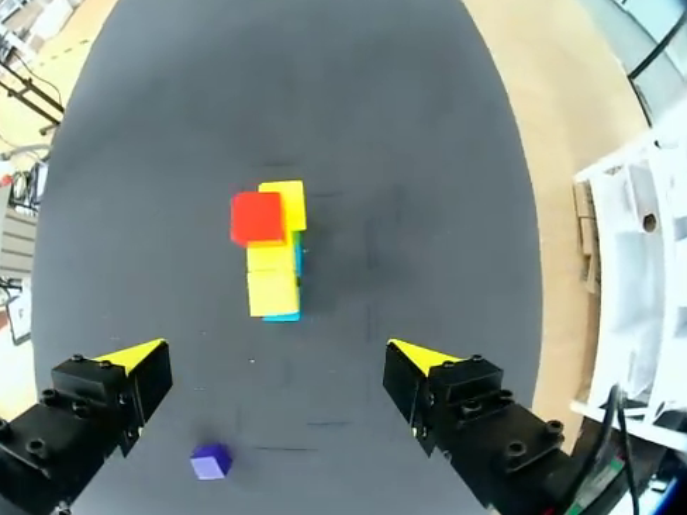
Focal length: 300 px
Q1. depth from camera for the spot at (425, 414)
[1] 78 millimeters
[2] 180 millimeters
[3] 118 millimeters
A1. 1

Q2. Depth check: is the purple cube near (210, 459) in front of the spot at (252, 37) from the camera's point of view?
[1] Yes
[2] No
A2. 1

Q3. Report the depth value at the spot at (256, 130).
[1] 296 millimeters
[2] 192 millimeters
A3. 1

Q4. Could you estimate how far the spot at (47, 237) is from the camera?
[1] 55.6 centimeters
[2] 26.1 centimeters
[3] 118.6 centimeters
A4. 2

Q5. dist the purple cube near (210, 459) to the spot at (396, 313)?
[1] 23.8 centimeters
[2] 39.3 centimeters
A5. 1

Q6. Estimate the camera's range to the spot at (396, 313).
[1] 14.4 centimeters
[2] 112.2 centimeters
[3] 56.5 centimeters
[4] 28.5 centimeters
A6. 4

